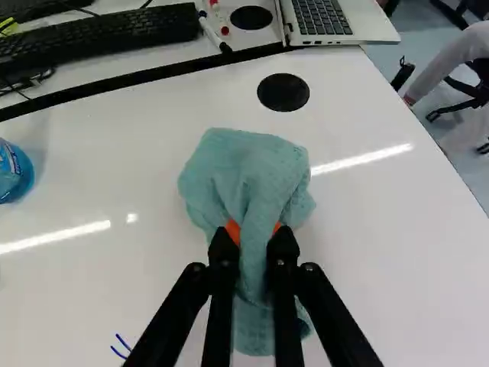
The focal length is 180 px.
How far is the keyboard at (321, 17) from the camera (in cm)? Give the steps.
Actual size ≈ 10.1 cm
Edges: (296, 17), (344, 17)
Apparent size = 344 − 296 = 48 px
Depth = focal length × actual size ÷ apparent size = 180 × 10.1 ÷ 48 = 37.9 cm
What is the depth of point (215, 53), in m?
0.354
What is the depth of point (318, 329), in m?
0.105
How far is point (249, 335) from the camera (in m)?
0.138
